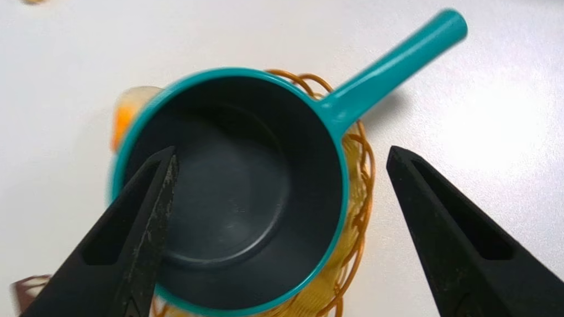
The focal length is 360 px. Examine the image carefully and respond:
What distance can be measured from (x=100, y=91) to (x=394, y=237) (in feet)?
0.861

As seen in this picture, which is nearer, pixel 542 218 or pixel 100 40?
pixel 542 218

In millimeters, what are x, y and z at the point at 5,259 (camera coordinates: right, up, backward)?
(-240, -87, -285)

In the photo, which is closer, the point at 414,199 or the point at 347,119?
the point at 414,199

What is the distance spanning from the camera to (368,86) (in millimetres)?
179

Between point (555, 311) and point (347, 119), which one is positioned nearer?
point (555, 311)

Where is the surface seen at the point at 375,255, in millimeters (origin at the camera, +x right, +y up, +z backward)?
(59, -62, -230)

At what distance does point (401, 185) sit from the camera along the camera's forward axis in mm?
123

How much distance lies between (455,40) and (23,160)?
34.6 centimetres

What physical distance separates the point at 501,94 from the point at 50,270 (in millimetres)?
358

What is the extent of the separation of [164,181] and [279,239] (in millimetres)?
78

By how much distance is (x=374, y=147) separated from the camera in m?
0.244

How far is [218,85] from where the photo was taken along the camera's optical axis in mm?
148

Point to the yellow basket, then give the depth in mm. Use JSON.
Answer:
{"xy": [353, 230], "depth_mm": 223}

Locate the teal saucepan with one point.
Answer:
(231, 198)

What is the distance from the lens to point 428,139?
23.9cm

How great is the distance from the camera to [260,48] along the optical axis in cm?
27.8

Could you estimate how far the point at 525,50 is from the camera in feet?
0.788

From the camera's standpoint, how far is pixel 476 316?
80 mm
